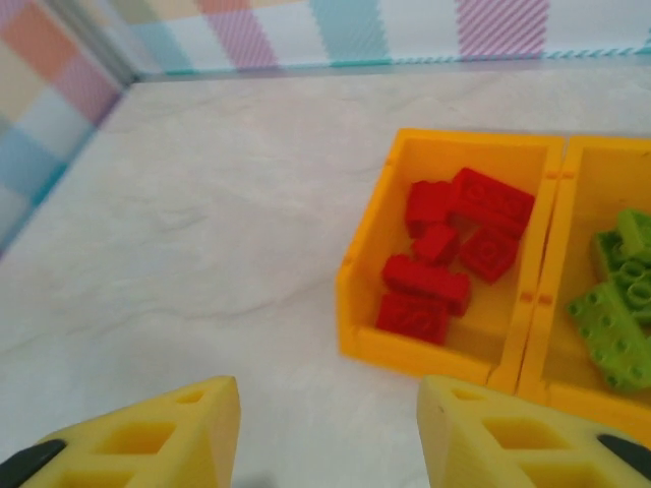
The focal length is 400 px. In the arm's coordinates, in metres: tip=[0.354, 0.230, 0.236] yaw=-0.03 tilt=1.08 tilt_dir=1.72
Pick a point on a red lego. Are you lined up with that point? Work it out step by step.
Red lego: at (482, 198)
Spot straight below the gripper: (433, 469)
Offset right in the picture ≈ 0.072 m
Offset up in the picture ≈ 0.178 m
Picture right, in the arm's axes = (cos(yaw), sin(yaw)) = (cos(-0.03), sin(-0.03)) = (1.000, -0.030)
Picture up, in the arm's axes = (-sin(yaw), cos(yaw)) = (0.030, 1.000)
Move = offset right * picture right + offset up * picture up = 0.072 * (1.000, -0.030) + 0.178 * (0.030, 1.000) = (0.077, 0.176) m
Goal = tip + move = (0.354, 0.230) + (0.077, 0.176) = (0.431, 0.406) m
Length of the move = sqrt(0.077^2 + 0.176^2) = 0.192 m
Lined up (within 0.02 m)? 0.192 >= 0.02, so no
